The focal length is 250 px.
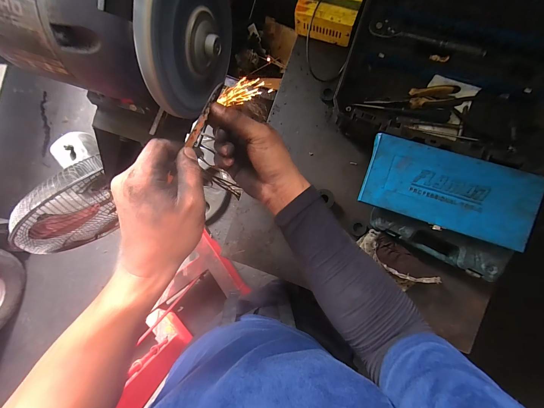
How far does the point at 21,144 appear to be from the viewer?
157.3cm

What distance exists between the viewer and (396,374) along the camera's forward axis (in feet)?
0.839

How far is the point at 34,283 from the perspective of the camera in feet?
5.397

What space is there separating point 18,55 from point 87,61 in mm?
85

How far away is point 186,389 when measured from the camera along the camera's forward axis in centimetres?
26.8

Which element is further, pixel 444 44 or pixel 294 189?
pixel 444 44

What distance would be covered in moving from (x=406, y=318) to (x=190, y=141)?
33.0cm

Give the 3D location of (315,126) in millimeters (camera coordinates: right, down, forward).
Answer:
(109, -195, 622)

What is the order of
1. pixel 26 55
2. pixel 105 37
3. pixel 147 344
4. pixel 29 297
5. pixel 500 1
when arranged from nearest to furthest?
1. pixel 105 37
2. pixel 26 55
3. pixel 500 1
4. pixel 147 344
5. pixel 29 297

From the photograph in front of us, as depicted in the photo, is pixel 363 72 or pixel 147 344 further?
pixel 147 344

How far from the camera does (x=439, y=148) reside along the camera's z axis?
501mm

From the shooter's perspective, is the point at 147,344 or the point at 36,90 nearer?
the point at 147,344

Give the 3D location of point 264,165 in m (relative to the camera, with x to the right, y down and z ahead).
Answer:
(-0.010, -0.047, 0.306)

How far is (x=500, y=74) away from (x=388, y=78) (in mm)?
226

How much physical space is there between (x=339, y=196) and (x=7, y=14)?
1.887 ft

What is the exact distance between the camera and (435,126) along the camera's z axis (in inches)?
22.79

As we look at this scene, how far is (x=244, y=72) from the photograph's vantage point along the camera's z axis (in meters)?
1.101

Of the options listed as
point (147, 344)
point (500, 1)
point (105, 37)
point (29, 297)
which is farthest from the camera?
point (29, 297)

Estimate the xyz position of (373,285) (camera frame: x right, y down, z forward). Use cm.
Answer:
(12.6, 10.1, 30.8)

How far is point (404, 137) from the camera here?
50.9 cm

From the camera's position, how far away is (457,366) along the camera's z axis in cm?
23.5

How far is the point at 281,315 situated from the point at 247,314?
0.253 feet

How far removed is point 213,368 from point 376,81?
0.657 m
